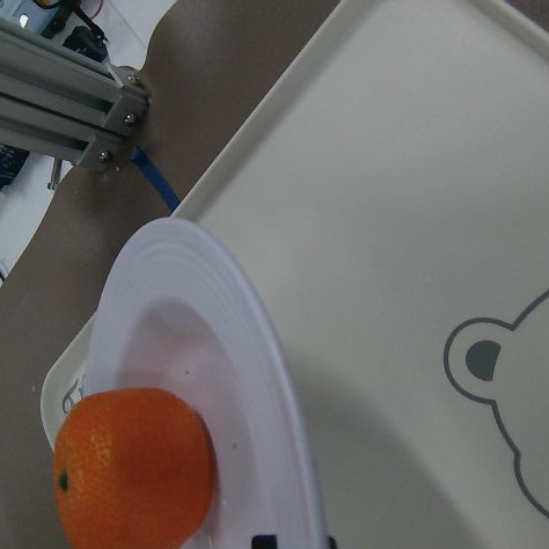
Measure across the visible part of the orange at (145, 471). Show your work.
True span ≈ 5.6 cm
Endpoints: (53, 471), (212, 471)
Span in the image = 212 - 53 = 159 px
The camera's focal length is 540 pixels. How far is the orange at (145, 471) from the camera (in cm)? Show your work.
Depth = focal length · true span / span in the image = 540 · 5.6 / 159 = 19.0 cm
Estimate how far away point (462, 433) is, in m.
0.23
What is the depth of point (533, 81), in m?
0.22
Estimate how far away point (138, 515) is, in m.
0.18
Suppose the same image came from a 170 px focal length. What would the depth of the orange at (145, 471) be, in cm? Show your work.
Depth = focal length · true span / span in the image = 170 · 5.6 / 159 = 6.0 cm
